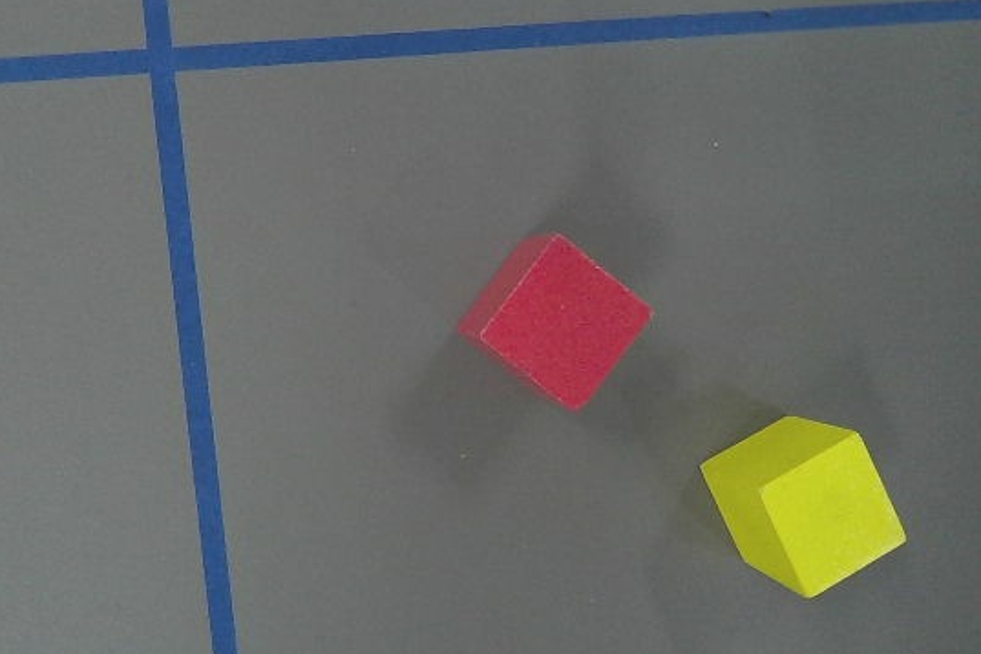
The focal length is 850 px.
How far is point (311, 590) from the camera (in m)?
0.364
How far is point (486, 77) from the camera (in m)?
0.366
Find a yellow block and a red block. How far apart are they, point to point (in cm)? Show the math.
Yellow block: pixel (799, 495), depth: about 33.7 cm
Red block: pixel (552, 316), depth: about 32.2 cm
Difference across the image: about 12.4 cm
Depth difference = 33.7 - 32.2 = 1.5 cm
Total distance = sqrt(difference across the image^2 + depth difference^2) = sqrt(12.4^2 + 1.5^2) = 12.5 cm
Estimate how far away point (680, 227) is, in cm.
38.0
